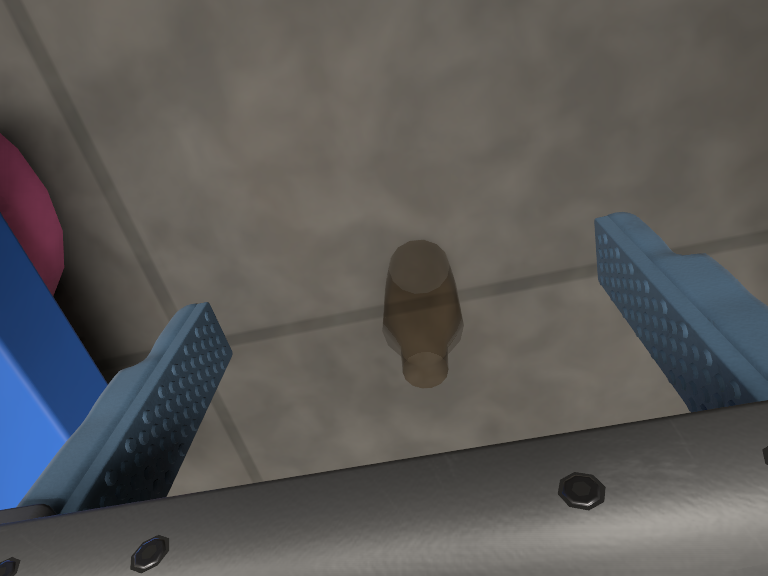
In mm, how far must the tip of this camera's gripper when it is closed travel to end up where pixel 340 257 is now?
228

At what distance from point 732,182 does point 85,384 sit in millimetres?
426

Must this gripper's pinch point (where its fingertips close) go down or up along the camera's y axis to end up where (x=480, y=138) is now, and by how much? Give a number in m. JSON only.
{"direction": "up", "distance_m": 0.096}

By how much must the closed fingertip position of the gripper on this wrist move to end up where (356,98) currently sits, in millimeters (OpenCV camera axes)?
(-21, -118, 171)

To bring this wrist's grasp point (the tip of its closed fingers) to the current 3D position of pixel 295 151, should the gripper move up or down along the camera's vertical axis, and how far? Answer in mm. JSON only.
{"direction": "up", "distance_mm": 90}

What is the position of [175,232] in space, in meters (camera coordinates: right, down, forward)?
(-0.148, -0.039, 0.371)

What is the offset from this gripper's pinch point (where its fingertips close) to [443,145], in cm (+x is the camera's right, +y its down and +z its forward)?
(3.4, -9.2, 18.4)

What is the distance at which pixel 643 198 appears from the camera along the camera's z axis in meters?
0.349

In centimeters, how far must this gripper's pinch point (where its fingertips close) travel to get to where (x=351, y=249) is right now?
22.4

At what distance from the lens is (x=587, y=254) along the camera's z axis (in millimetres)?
370

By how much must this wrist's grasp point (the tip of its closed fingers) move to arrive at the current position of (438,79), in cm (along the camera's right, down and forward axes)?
(2.9, -12.7, 16.5)

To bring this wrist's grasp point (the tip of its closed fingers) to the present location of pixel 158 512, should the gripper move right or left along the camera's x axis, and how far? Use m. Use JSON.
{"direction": "left", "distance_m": 0.034}

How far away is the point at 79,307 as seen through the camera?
1.327 feet

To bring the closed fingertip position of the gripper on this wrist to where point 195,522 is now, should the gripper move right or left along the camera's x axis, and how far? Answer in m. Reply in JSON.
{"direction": "left", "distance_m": 0.028}

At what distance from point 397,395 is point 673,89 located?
29.1cm

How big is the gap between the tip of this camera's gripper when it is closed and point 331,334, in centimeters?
26.3

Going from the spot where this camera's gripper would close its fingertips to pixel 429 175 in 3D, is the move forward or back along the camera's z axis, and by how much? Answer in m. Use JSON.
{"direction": "forward", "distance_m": 0.193}

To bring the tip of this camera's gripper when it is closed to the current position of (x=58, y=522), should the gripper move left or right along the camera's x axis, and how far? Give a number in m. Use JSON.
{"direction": "left", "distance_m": 0.049}

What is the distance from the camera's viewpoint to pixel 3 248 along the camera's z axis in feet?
0.905

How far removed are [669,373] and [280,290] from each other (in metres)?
0.316
